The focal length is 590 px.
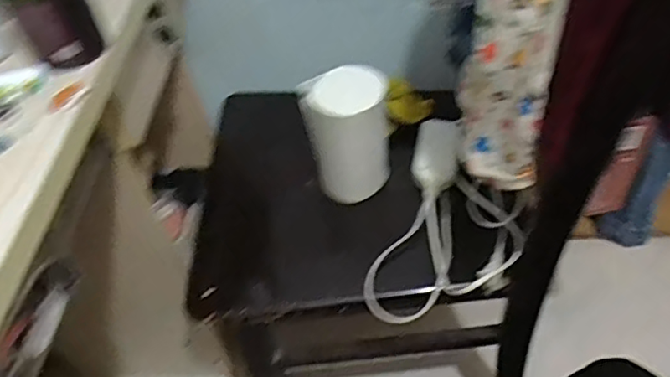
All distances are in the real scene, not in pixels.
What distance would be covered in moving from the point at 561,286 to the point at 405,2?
2.025 feet

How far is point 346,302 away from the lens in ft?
2.258

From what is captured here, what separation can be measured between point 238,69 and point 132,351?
0.530 metres

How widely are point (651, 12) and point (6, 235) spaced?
52.7cm

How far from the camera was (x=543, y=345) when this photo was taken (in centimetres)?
108.9

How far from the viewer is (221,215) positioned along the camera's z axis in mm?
989

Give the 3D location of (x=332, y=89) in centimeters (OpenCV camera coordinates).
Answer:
(-0.4, -11.9, 70.7)

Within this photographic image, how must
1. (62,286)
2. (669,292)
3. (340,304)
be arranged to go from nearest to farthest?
(62,286)
(340,304)
(669,292)

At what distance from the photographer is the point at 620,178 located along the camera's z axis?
2.303 feet

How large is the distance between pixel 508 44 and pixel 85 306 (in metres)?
0.816

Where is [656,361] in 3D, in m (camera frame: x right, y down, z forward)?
(0.605, 0.326, 1.114)

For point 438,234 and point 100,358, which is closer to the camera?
point 438,234

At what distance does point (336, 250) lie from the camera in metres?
0.977

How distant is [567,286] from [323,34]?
65.9cm

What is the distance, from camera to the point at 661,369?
1111 mm

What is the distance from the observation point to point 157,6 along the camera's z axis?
673mm

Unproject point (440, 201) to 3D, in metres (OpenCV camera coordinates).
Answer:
(0.136, 0.017, 0.766)

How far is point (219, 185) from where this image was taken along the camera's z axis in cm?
97.4

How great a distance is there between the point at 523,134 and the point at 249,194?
54.3cm

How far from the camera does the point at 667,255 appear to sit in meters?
1.187

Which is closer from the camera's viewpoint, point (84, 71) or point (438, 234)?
point (84, 71)

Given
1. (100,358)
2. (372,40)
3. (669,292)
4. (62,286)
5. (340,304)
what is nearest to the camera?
(62,286)

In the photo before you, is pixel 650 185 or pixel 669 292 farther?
pixel 669 292
